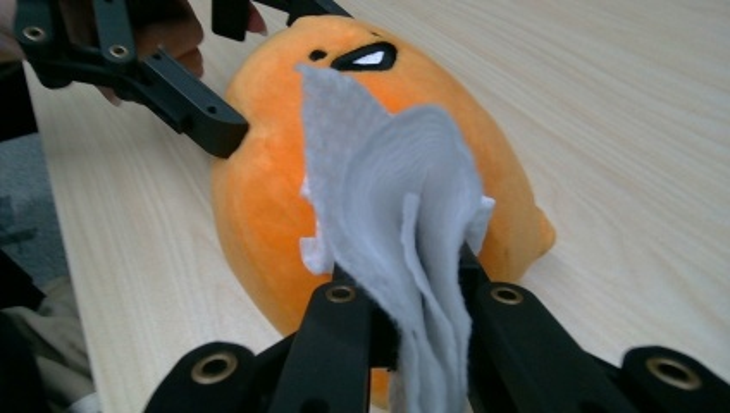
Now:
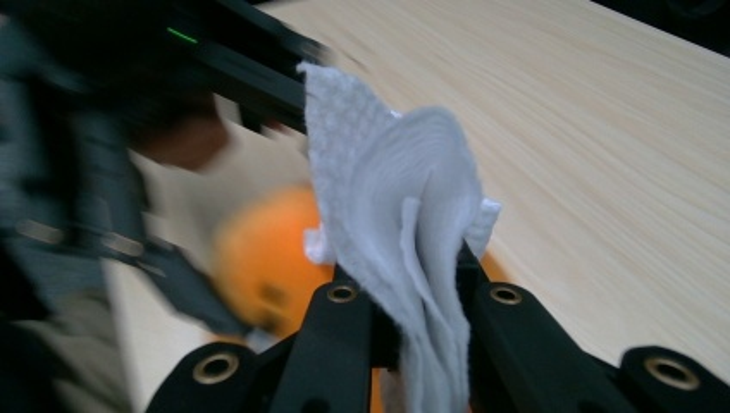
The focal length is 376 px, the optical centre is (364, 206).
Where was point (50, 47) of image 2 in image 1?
moved
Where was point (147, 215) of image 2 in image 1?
moved
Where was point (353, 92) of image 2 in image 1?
moved
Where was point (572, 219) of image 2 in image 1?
[554, 143]
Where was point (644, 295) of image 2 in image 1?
[636, 214]
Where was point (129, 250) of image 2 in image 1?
moved
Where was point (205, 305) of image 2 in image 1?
moved
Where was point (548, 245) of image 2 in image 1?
[527, 172]
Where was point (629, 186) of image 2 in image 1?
[619, 103]
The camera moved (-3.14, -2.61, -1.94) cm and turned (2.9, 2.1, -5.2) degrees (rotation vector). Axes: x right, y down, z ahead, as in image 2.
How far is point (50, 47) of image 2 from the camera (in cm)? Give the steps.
Same point in image 1: it moved, so can't triangulate
Depth ≈ 11.8 cm
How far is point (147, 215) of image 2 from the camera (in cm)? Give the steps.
Same point in image 1: it moved, so can't triangulate
Depth ≈ 12.4 cm
